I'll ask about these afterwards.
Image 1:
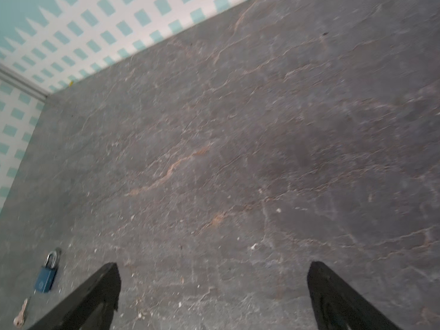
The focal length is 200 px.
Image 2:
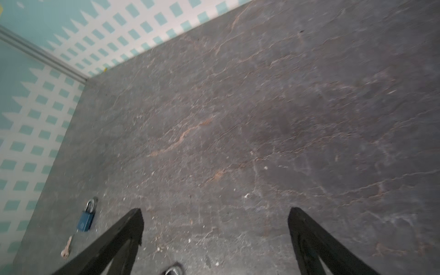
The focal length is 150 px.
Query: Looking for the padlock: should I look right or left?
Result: left
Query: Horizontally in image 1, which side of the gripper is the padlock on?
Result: left
